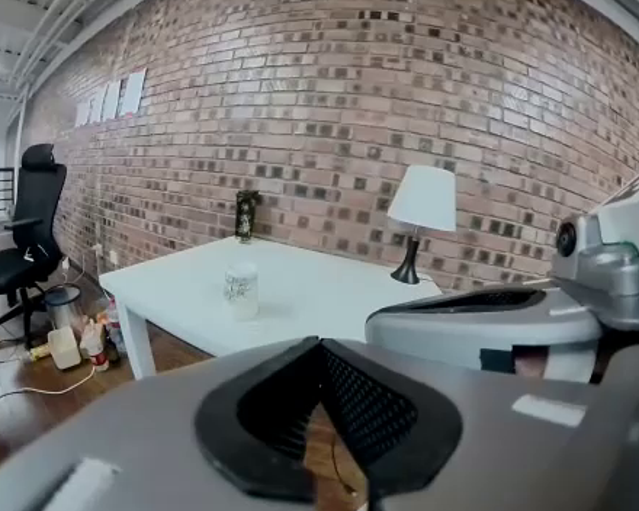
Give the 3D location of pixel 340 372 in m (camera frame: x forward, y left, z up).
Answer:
(0.090, -0.009, -0.051)

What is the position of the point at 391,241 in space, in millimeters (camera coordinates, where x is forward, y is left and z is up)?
(814, -275, 50)

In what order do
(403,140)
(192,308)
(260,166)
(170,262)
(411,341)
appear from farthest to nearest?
(260,166) > (403,140) > (170,262) > (192,308) > (411,341)

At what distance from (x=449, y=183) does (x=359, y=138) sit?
0.372 m

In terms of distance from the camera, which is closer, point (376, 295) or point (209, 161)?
point (376, 295)

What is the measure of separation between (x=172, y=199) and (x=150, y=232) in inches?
11.44

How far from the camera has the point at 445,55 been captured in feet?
1.905

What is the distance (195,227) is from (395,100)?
106.3cm

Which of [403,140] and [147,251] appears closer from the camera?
[403,140]

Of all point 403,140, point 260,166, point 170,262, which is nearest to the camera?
point 170,262

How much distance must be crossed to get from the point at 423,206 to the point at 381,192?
0.229 meters

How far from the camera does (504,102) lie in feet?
1.890

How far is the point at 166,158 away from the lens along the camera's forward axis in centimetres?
95.8

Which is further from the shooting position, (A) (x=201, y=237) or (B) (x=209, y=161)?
(A) (x=201, y=237)

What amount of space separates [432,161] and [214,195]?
0.938 metres

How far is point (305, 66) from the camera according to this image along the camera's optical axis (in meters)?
0.706

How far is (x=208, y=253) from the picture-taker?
0.656 meters

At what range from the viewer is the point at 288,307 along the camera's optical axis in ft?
1.482

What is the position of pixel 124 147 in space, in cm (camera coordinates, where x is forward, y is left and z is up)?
(101.9, 125.8, 66.5)

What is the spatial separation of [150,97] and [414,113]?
1.425 meters

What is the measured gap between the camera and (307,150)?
79.7cm

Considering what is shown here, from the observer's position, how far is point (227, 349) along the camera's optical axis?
1.023 feet

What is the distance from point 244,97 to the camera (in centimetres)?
79.2
